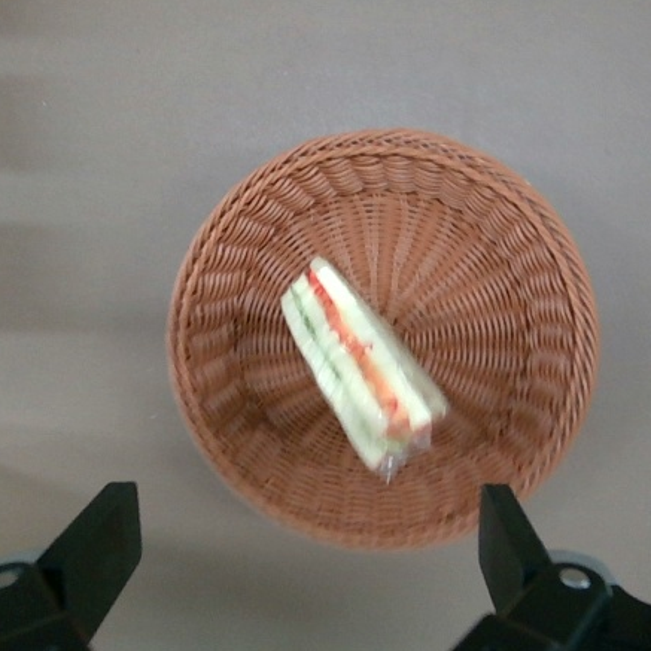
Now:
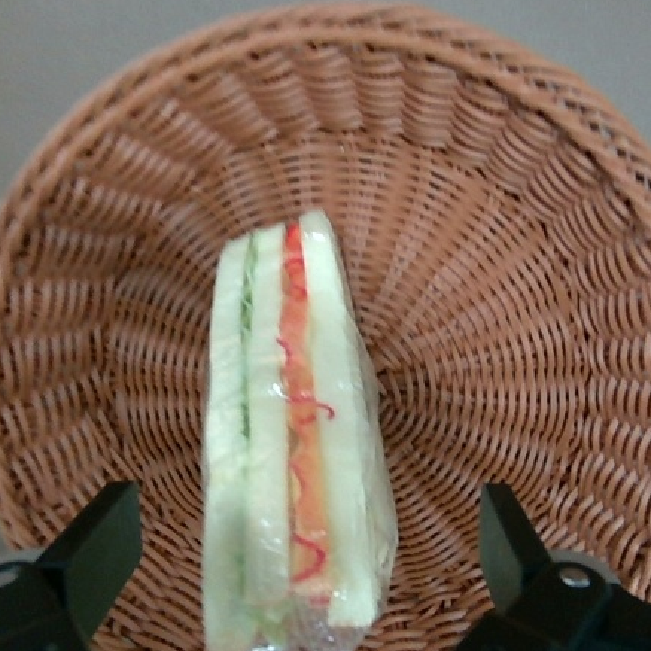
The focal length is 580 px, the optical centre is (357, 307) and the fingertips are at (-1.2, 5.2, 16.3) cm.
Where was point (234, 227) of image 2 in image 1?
[279, 288]
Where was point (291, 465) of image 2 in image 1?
[365, 377]
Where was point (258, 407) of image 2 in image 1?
[337, 361]
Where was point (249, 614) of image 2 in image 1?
[378, 444]
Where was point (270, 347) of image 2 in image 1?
[328, 334]
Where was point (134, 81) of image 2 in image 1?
[200, 245]
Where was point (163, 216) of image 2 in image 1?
[240, 303]
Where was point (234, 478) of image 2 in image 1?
[342, 396]
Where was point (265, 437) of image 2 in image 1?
[347, 371]
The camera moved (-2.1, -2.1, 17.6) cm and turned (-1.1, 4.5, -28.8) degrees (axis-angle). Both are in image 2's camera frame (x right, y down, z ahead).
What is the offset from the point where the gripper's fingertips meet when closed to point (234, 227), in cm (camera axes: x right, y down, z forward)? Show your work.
Same point in image 1: (279, 288)
Lens distortion: small, but the point shifts too little to triangulate reliably
Depth ~ 25.5 cm
Right of the camera = (x - centre x) * depth / focal length = (234 - 357) * 25.5 / 580 = -5.4 cm
Down from the camera = (y - centre y) * depth / focal length = (227 - 307) * 25.5 / 580 = -3.5 cm
Offset = (right, down, depth) - fingertips = (-5.4, -3.5, 25.5) - (-1.2, 5.2, 16.3) = (-4.2, -8.7, 9.2) cm
Is that point where the fingertips would close? no
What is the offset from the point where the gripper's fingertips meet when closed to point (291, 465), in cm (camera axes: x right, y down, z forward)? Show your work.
Same point in image 1: (365, 377)
Lens distortion: small
Corrected for the turn = (365, 377) rotated by (1.1, -4.5, 28.8) degrees = (289, 350)
Parallax in y = 350 - 465 = -115 px
Pixels from centre = 350 - 307 = 43 px
Depth = (focal length * move down - pixels from centre * move ahead) / parallax = (580 * (-2.1) - 43 * 17.6) / (-115) = (-1218 - 756.8) / (-115) = -1974.8 / (-115) = 17.2 cm
Right of the camera = (x - centre x) * depth / focal length = (291 - 357) * 17.2 / 580 = -2.0 cm
Down from the camera = (y - centre y) * depth / focal length = (465 - 307) * 17.2 / 580 = 4.7 cm
Offset = (right, down, depth) - fingertips = (-2.0, 4.7, 17.2) - (-1.2, 5.2, 16.3) = (-0.8, -0.5, 0.9) cm
Is that point where the fingertips would close? maybe
